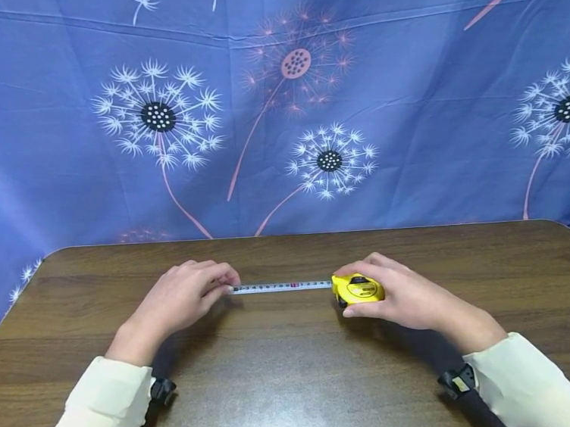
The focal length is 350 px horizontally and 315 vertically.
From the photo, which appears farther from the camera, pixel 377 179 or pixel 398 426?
pixel 377 179

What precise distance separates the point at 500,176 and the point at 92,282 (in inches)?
29.98

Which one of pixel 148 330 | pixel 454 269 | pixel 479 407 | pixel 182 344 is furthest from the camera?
pixel 454 269

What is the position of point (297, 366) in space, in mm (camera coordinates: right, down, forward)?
(17, 230, 476)

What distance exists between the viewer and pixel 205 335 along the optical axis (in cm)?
52.0

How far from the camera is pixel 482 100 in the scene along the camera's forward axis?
0.548 meters

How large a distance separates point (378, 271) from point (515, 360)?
6.62 inches

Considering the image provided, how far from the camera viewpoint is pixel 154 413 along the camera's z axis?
16.73 inches

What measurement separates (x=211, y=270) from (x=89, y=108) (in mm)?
301

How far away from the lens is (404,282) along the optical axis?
0.434m

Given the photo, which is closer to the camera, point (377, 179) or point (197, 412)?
point (197, 412)

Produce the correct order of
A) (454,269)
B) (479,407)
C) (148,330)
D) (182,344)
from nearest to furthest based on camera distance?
(148,330)
(479,407)
(182,344)
(454,269)

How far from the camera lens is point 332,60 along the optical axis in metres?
0.475

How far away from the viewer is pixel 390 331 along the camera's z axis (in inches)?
20.13

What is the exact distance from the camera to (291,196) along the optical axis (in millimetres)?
635

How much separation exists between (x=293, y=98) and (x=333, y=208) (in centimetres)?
24.3

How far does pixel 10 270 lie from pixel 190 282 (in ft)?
1.155

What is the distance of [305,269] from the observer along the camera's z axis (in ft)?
2.039

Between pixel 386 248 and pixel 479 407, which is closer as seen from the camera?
pixel 479 407

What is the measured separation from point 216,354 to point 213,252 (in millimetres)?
222

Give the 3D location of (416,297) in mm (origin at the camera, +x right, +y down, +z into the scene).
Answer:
(154, 109, 417)

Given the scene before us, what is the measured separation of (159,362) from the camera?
1.605 ft

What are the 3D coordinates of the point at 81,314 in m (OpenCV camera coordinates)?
(-0.326, 0.179, 0.547)
